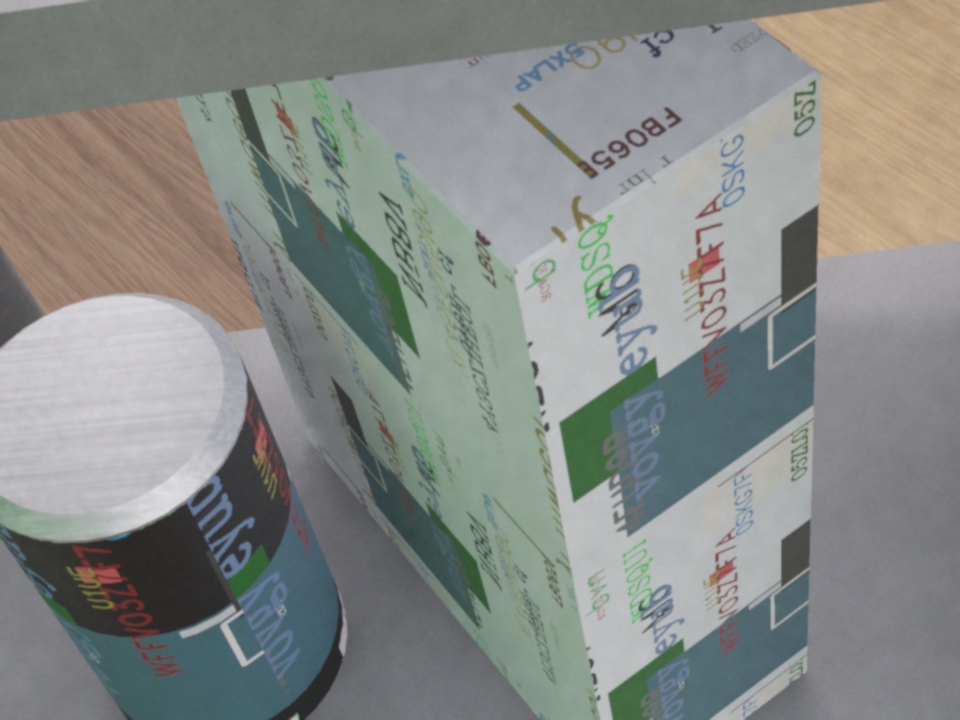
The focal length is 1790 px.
In camera coordinates, the spot at [885, 252] has a depth of 53.9 cm.
In this photo, of the spot at [779, 584] and the spot at [17, 319], the one closer to the camera is the spot at [779, 584].
From the lens, the can located at [163, 514] is about 37.7 cm away.
